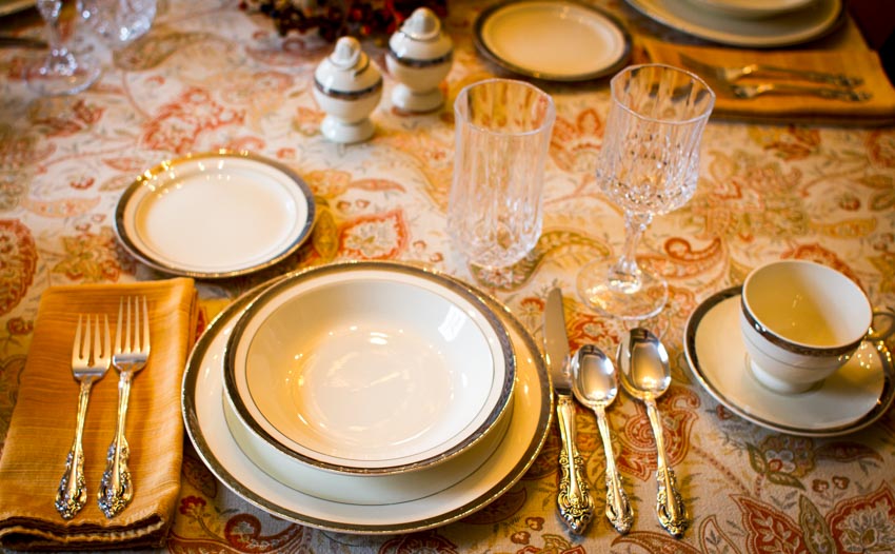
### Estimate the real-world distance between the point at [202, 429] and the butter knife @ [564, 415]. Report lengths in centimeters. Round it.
26 cm

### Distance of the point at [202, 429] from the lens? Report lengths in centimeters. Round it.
87 cm

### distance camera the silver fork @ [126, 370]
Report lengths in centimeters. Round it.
92 cm

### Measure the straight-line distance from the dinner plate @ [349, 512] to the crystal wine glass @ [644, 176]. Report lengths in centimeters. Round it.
37 cm

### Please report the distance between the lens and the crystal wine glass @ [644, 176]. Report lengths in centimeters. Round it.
100 cm

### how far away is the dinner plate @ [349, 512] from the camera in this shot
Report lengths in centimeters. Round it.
83 cm

